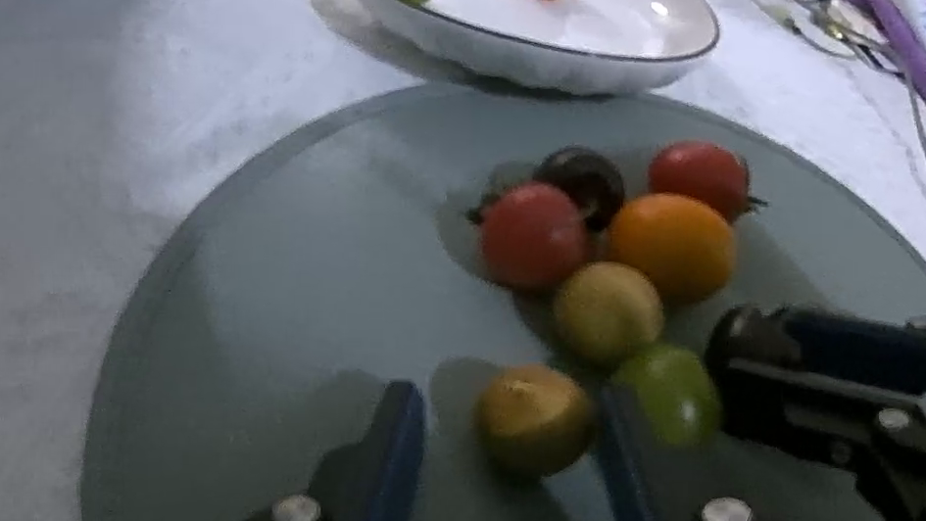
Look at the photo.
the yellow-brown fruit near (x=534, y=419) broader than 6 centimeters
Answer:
No.
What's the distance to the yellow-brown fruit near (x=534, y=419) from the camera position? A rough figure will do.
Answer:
Somewhere near 12 centimeters.
